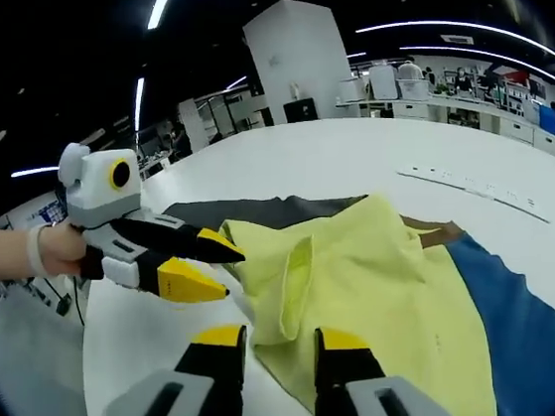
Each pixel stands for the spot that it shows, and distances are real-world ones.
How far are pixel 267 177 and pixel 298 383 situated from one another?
403 millimetres

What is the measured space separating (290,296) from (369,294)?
6.3cm

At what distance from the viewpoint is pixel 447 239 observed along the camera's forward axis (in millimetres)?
151

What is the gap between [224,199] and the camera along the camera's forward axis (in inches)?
16.30

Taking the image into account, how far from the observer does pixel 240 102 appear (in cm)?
513.4

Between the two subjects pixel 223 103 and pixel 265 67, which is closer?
pixel 265 67

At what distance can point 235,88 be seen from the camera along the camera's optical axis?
4.956 m

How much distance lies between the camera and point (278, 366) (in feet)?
0.352

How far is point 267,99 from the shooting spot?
9.436 feet

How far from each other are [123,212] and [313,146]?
0.529m

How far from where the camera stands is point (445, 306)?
104 mm

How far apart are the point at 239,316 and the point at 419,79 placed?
2.298 meters

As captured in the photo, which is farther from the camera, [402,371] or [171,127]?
[171,127]

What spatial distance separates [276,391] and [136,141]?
604.8 centimetres

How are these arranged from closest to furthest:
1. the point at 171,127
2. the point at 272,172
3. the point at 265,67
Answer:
the point at 272,172 < the point at 265,67 < the point at 171,127

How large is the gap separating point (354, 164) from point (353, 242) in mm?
274

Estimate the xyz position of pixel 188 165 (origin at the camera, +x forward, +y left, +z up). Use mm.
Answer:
(1036, 474, 236)

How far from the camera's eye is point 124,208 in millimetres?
156

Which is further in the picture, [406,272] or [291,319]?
[406,272]

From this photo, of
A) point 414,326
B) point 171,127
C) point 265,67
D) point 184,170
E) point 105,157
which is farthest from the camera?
point 171,127

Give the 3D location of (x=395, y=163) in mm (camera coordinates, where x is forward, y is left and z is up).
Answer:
(352, -225, 90)

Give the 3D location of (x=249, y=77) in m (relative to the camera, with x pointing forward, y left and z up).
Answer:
(2.940, 0.443, 2.143)

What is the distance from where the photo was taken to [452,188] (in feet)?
0.770
